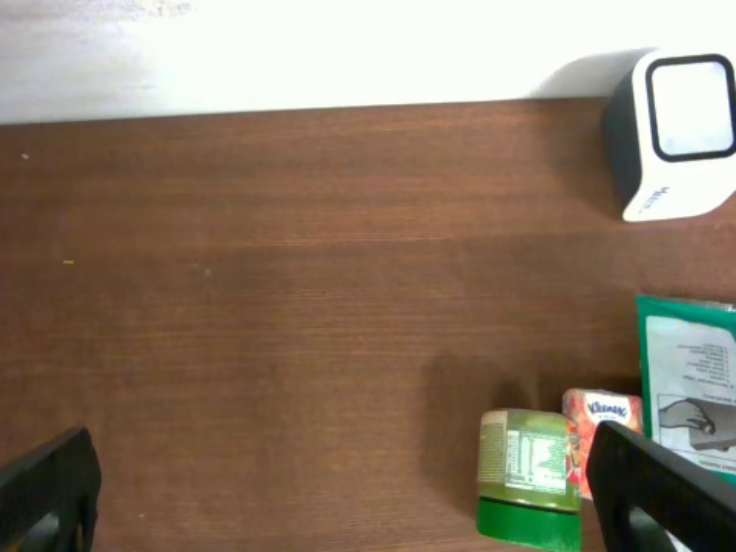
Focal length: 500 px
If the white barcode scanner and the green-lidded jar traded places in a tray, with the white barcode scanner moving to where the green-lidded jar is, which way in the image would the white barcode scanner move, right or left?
Left
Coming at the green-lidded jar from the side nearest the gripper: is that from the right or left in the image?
Left
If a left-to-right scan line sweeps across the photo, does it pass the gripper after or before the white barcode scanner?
Before
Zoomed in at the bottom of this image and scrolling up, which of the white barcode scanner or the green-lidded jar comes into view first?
The green-lidded jar
